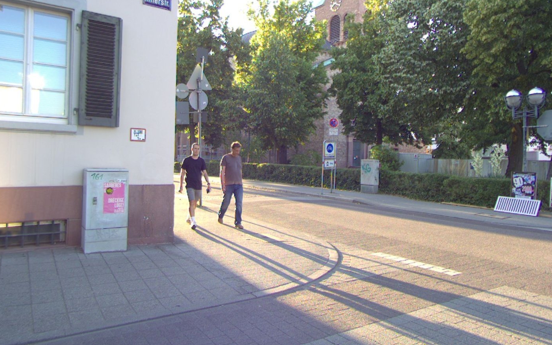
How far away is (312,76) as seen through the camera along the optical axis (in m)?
47.3

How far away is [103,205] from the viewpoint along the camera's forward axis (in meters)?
5.44

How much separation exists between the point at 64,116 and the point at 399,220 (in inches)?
302

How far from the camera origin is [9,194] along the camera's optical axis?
198 inches

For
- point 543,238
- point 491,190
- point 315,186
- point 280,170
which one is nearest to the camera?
point 543,238

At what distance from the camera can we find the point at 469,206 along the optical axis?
13352 millimetres

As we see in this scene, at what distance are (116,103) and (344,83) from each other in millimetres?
37421

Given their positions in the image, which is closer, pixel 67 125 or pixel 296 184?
pixel 67 125

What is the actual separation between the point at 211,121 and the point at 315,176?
50.7 ft

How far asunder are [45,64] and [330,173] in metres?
15.4

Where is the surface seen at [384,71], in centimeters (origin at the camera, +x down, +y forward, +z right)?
(-486, 1962, 540)

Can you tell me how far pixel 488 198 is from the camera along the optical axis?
13879 mm

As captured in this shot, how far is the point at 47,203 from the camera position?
209 inches

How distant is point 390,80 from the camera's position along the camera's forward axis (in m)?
17.6

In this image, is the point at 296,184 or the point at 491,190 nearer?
the point at 491,190

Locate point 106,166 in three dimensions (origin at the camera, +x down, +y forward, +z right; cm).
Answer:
(-9, 572, -258)

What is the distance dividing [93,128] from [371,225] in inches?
243

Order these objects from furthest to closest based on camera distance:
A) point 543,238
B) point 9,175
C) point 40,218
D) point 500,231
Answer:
point 500,231, point 543,238, point 40,218, point 9,175

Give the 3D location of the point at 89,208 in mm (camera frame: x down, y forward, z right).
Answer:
(489, 5322, -2629)

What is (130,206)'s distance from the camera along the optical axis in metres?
5.98

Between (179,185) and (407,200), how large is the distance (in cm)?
957

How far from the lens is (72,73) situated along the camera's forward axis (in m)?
5.38

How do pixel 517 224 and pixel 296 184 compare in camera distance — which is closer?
pixel 517 224
